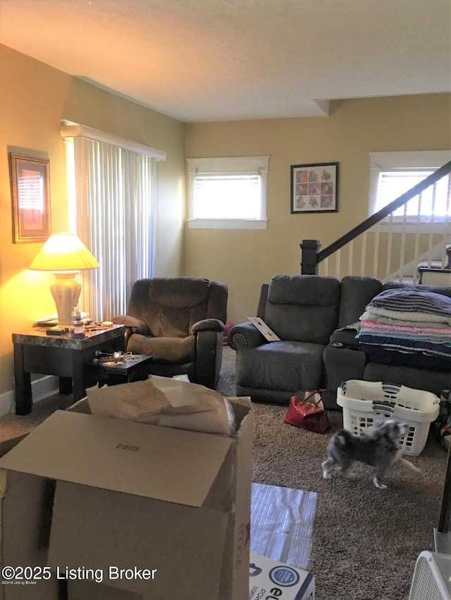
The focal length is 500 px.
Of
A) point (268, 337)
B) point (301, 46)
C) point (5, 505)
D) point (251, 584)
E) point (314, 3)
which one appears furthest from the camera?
point (268, 337)

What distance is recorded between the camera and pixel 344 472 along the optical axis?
8.88ft

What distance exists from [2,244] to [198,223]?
299cm

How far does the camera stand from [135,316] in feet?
14.6

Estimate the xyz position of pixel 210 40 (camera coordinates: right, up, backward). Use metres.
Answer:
(-0.10, 1.66, -3.21)

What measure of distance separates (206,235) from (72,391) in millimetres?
2782

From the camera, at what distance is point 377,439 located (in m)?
2.53

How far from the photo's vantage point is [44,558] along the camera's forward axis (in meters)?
1.06

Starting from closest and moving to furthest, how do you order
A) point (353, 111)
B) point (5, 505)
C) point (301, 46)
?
point (5, 505)
point (301, 46)
point (353, 111)

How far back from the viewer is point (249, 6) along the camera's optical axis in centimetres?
270

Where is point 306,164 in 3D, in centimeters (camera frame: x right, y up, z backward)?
(91, 151, -561)

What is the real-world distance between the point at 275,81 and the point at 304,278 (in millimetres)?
1648

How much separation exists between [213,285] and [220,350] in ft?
2.20

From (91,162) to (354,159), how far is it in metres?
2.84

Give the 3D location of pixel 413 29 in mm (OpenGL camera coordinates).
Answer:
(1134, 1634, -3033)

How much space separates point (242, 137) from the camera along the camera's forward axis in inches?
229

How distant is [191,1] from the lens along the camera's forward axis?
2621mm

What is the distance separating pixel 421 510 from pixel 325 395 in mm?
1284

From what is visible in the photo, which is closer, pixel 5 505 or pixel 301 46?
pixel 5 505

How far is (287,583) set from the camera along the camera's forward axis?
1456 millimetres

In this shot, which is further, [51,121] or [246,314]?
[246,314]

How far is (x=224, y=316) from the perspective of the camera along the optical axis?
4.30 m

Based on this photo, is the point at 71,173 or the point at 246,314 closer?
the point at 71,173
